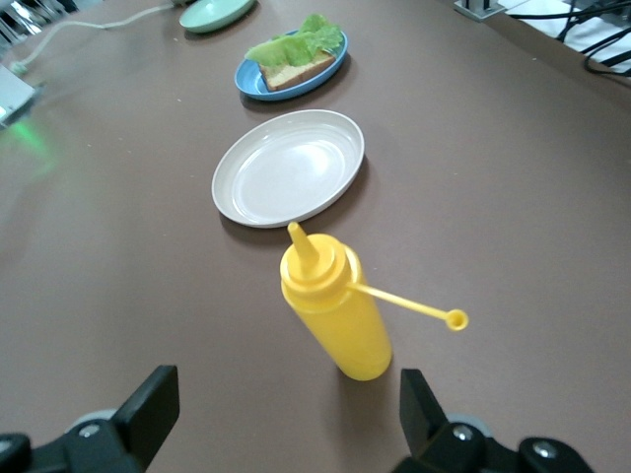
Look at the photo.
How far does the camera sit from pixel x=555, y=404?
Approx. 26.1 cm.

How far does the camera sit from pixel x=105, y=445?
Approx. 9.9 cm.

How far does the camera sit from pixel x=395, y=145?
Approx. 46.5 cm.

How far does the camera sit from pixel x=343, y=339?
Approx. 23.7 cm.

